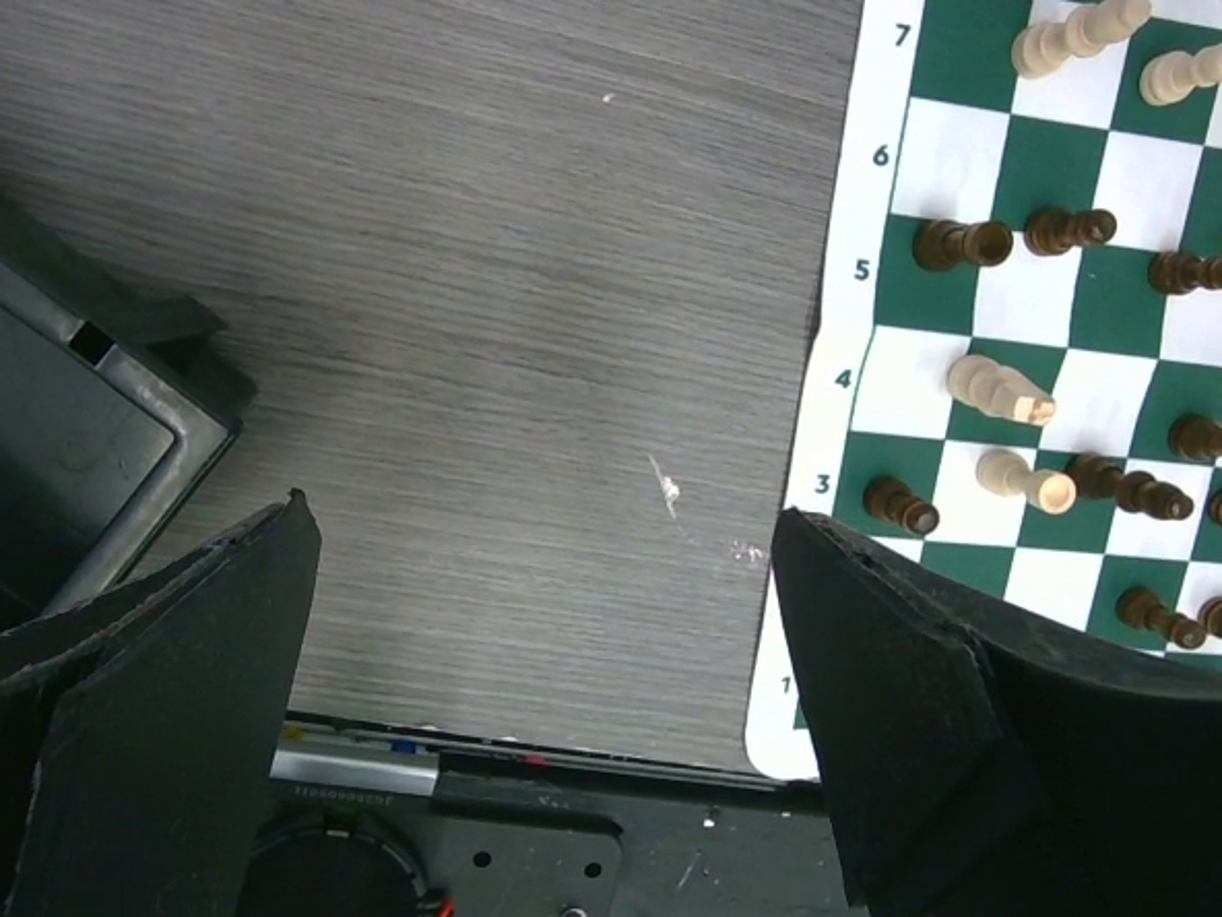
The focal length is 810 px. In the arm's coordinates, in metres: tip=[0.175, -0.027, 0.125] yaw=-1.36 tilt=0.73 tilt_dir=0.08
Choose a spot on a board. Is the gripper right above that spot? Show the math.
Board: pixel (962, 141)
Going straight down, the gripper lands at: (509, 425)
Offset right in the image: about 0.149 m
Offset up in the image: about 0.093 m
Image right, in the arm's axes = (cos(yaw), sin(yaw)) = (cos(-1.36), sin(-1.36)) = (0.209, -0.978)
Image up, in the arm's axes = (-sin(yaw), cos(yaw)) = (0.978, 0.209)
Move = offset right * image right + offset up * image up = 0.149 * (0.209, -0.978) + 0.093 * (0.978, 0.209) = (0.122, -0.126) m
Goal = tip + move = (0.175, -0.027) + (0.122, -0.126) = (0.297, -0.153) m
Length of the move = sqrt(0.122^2 + (-0.126)^2) = 0.175 m
Lined up (within 0.02 m)? 0.175 >= 0.02, so no
